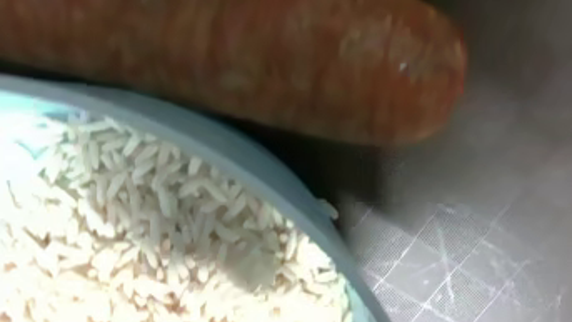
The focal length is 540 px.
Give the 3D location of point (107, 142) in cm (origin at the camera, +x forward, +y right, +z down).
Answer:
(11.2, -3.5, -0.3)

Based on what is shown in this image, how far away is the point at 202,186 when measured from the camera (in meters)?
0.111

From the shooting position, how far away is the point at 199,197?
112 millimetres

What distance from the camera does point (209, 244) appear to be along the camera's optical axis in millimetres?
115

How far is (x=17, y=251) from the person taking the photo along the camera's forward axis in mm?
122

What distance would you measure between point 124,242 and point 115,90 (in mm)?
35

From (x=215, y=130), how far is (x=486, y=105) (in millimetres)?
54

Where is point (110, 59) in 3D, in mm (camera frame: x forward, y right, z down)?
(93, -28, -16)

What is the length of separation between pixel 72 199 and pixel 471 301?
3.56 inches

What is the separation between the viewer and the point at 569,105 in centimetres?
10.6

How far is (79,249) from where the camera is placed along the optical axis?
0.389 feet

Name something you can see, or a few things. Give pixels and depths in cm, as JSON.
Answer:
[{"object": "rice", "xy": [137, 284], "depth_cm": 11.9}]

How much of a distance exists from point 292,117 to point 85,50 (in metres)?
0.035

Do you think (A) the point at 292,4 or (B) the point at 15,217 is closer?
(A) the point at 292,4

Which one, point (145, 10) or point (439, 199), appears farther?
point (439, 199)

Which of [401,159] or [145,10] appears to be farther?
[401,159]

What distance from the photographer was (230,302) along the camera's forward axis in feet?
0.387

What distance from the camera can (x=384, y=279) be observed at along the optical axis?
0.123m
